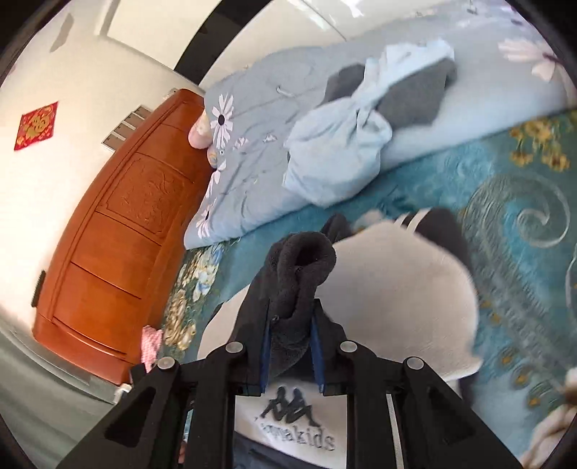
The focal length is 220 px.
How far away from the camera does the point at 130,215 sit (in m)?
0.811

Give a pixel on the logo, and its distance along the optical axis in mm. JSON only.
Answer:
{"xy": [286, 407], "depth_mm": 200}

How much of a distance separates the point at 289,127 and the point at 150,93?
1.340m

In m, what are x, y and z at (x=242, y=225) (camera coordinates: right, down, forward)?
(-0.106, -0.052, 0.509)

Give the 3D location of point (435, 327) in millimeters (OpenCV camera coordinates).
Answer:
(103, 56, 123)

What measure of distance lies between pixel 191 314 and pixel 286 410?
1.659 ft

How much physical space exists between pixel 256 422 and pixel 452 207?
0.350 meters

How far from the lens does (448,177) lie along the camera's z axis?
208mm

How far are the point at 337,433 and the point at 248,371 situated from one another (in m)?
0.154

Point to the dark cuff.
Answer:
[301, 267]

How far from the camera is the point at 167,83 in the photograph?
118.2 centimetres

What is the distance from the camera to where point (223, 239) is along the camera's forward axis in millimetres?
605

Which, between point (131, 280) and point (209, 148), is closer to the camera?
point (131, 280)

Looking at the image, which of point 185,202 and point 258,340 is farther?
point 185,202

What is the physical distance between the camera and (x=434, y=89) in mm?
194

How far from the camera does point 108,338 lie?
624 mm

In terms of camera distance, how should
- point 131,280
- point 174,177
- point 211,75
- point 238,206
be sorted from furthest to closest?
point 211,75 → point 174,177 → point 131,280 → point 238,206

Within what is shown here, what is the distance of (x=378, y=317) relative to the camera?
16.0cm

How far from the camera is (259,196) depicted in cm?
47.5
